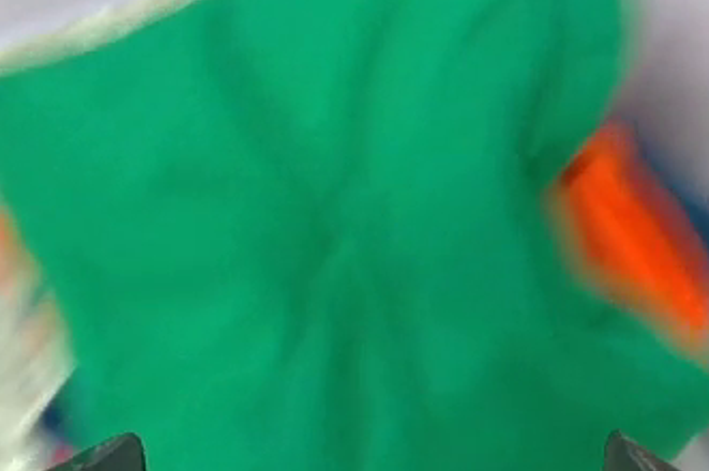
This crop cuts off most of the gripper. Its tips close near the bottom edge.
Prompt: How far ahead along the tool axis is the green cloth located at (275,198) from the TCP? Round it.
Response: 13 cm

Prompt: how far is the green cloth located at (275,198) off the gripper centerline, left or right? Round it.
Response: 3 cm left

